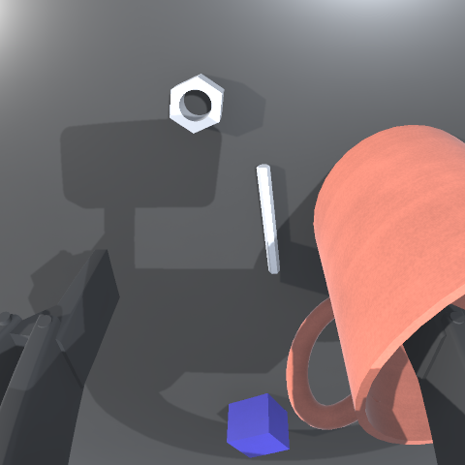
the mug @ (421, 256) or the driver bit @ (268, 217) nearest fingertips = driver bit
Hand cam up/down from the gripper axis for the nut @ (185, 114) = up
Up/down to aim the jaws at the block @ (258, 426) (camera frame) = down
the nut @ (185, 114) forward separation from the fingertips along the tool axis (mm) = 35
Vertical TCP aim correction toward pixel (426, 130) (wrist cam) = up
